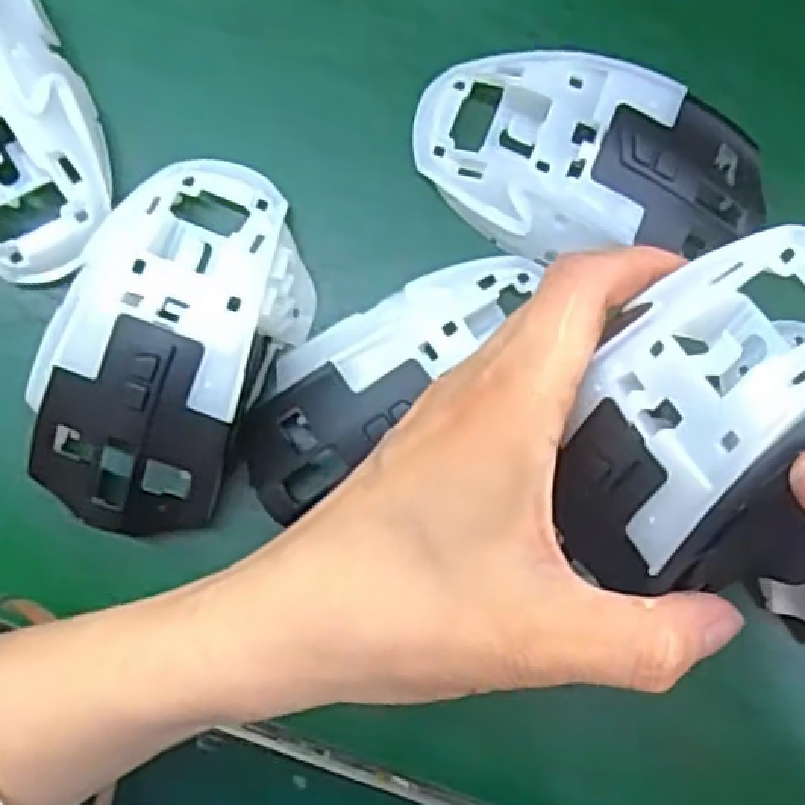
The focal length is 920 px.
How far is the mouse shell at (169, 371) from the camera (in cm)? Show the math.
Edges: (260, 174), (77, 518)
Physical size ≈ 11.8 cm
Size in the image = √((260 − 77)² + (518 − 174)²) = 390 px
Depth = focal length × physical size / size in the image = 920 × 11.8 / 390 = 27.8 cm
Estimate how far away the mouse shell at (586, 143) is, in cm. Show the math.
Edges: (412, 156), (758, 151)
Physical size ≈ 11.2 cm
Size in the image = √((758 − 412)² + (156 − 151)²) = 346 px
Depth = focal length × physical size / size in the image = 920 × 11.2 / 346 = 29.8 cm
